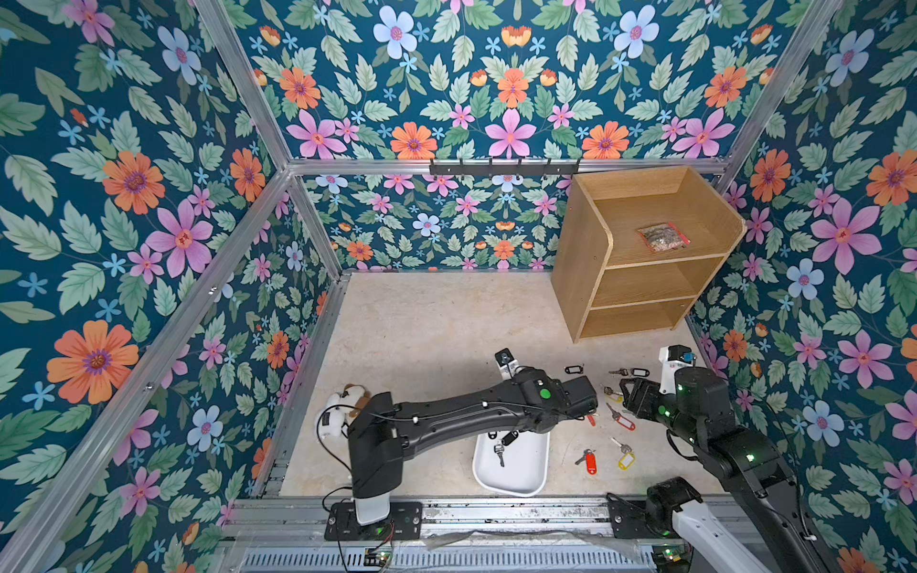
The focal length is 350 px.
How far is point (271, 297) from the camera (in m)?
0.932
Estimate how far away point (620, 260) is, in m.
0.801
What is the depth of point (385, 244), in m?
1.180
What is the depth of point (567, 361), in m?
1.002
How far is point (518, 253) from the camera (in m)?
1.212
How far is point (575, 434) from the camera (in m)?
0.875
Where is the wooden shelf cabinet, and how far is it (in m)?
(629, 255), 0.818 m
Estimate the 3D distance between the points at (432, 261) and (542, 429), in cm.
83.2
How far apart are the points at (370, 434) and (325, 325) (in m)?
0.741
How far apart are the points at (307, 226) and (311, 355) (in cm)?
39.7
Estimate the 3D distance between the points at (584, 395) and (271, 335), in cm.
81.3
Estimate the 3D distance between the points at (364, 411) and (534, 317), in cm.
72.4
